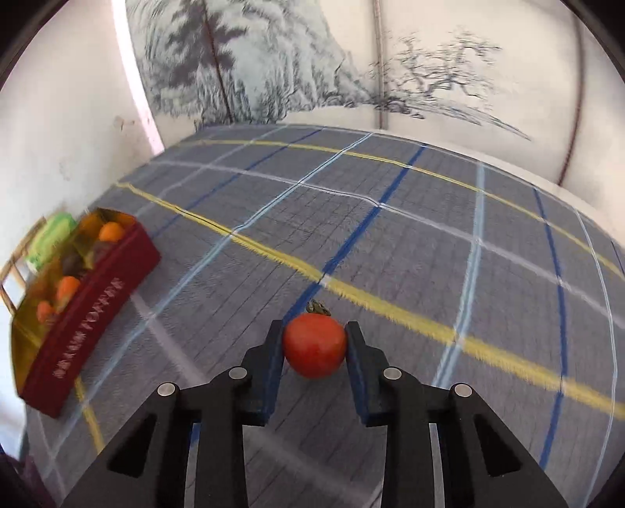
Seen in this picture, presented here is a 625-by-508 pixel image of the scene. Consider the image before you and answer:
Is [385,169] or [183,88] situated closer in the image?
[385,169]

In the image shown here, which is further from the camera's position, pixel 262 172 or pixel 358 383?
pixel 262 172

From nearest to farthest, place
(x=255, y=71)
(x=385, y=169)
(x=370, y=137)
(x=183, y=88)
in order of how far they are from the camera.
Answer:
(x=385, y=169)
(x=370, y=137)
(x=255, y=71)
(x=183, y=88)

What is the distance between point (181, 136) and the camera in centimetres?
80.0

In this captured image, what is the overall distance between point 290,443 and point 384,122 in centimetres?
63.8

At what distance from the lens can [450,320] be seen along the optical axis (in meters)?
0.139

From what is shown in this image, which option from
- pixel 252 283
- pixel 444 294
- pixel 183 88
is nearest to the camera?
pixel 444 294

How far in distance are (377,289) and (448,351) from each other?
6.6 centimetres

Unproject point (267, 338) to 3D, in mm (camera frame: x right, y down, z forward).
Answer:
(-20, 33, 103)

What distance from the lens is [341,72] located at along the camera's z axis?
45.2cm

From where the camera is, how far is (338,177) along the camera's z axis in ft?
0.917

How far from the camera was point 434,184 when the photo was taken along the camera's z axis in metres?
0.255

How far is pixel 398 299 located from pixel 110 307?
0.245 metres

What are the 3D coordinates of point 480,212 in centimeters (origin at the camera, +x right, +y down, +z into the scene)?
(18.2, -5.8, 21.3)

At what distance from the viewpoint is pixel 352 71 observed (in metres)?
0.442

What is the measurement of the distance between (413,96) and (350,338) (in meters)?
0.574

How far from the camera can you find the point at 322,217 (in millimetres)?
225

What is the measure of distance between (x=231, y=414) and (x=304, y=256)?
144 millimetres

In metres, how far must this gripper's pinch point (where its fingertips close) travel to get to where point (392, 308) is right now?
0.057

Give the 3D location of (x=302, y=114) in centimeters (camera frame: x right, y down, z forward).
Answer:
(-3.1, -42.4, 58.2)

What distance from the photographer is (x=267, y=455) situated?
0.096 m

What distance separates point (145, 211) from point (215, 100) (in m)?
0.585

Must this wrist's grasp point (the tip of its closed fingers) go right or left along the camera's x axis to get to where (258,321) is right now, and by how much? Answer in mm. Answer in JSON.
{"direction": "left", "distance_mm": 38}

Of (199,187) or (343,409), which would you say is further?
(199,187)

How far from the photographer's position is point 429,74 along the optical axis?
1.193ft

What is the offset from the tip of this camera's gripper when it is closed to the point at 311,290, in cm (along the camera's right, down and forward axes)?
(-0.3, -1.9, 4.0)

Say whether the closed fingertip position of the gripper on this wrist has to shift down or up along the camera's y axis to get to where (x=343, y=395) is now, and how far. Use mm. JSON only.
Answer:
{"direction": "down", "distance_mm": 35}
